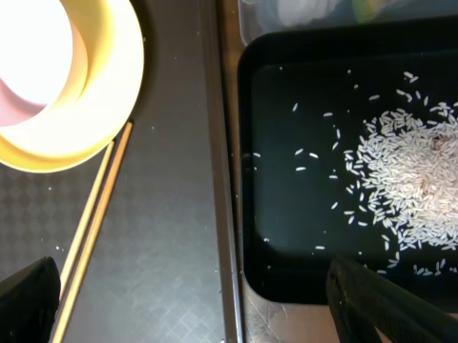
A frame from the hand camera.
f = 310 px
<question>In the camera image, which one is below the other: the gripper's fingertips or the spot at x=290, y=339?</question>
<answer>The spot at x=290, y=339 appears below the gripper's fingertips in the camera image.</answer>
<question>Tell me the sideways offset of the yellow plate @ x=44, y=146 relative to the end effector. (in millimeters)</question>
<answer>133 mm to the left.</answer>
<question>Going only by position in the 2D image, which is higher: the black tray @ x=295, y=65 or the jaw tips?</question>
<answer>In the 2D image, the black tray @ x=295, y=65 appears higher than the jaw tips.</answer>
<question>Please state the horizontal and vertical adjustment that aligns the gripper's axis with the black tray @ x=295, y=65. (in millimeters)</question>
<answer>Needs 84 mm to the right and 46 mm up to point at the black tray.</answer>
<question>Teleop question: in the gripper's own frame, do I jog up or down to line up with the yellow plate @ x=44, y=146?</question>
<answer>For pointing at the yellow plate @ x=44, y=146, the required vertical shift in the end effector's frame is down.</answer>
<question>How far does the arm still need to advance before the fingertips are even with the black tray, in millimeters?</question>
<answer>It's 184 mm.</answer>
